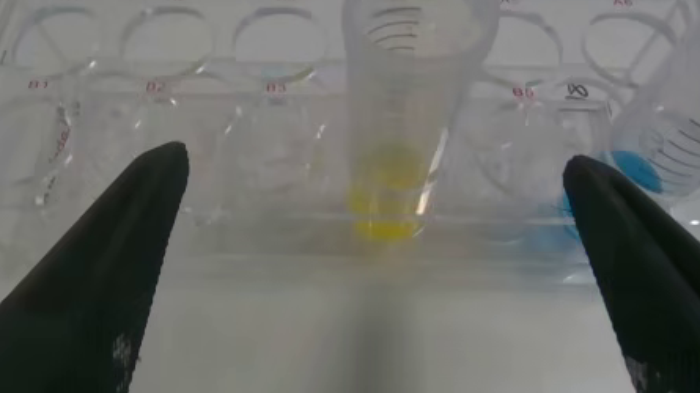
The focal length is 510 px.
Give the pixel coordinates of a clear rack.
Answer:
[21, 135]

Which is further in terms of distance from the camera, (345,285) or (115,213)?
(345,285)

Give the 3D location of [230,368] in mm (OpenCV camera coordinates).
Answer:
(-45, 64, 189)

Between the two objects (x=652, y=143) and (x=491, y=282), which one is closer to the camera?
(x=652, y=143)

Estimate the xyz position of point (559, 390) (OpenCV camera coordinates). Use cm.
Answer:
(7.5, 7.0, 18.6)

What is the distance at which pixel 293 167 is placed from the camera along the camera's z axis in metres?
0.21

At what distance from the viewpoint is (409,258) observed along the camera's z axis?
0.673 ft

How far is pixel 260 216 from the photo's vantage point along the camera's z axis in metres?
0.21

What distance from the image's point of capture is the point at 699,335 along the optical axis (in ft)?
0.25

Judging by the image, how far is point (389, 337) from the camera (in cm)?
19.3

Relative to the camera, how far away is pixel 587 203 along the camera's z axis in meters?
0.11

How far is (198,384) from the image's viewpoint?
187 mm

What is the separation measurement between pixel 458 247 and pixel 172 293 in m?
0.12

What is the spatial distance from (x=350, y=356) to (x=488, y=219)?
0.08 m

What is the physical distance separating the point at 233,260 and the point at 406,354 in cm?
7.7

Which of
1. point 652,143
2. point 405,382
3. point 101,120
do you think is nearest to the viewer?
point 652,143

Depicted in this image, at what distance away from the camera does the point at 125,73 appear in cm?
23.7

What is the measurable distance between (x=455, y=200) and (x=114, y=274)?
0.15 meters
